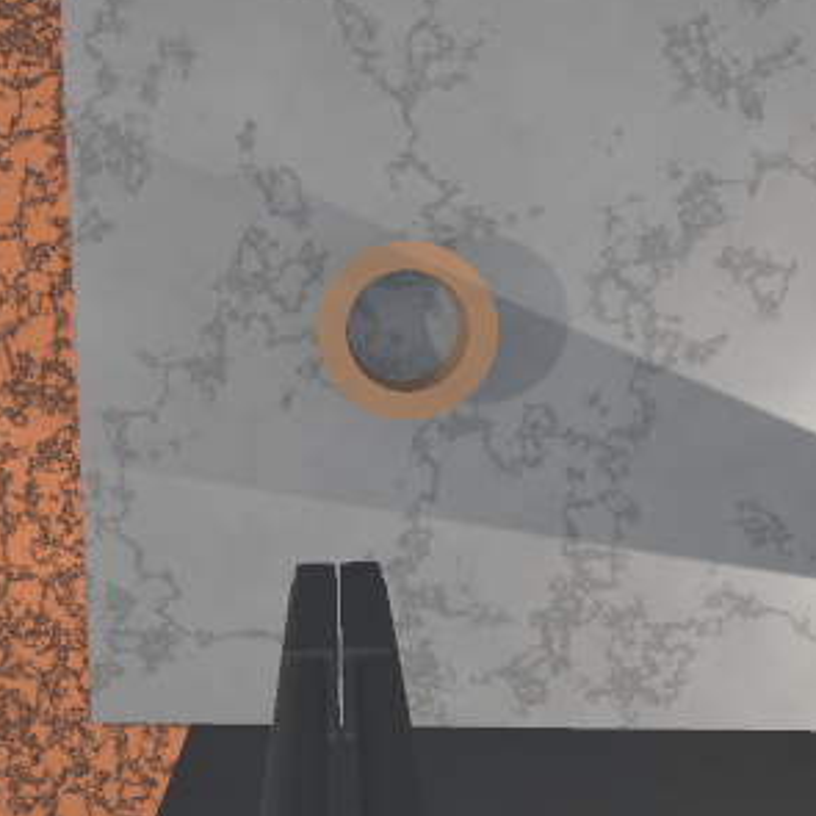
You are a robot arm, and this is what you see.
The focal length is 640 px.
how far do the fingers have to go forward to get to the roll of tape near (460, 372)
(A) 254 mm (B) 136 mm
A
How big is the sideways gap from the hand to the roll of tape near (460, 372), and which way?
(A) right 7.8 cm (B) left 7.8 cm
A
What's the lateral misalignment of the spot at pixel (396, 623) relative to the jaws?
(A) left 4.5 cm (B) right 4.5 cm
B
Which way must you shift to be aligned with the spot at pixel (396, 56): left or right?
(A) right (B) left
A
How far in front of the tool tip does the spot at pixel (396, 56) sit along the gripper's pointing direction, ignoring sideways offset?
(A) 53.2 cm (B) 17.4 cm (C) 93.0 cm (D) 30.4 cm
D
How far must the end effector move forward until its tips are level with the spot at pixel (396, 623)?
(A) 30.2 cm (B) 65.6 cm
A
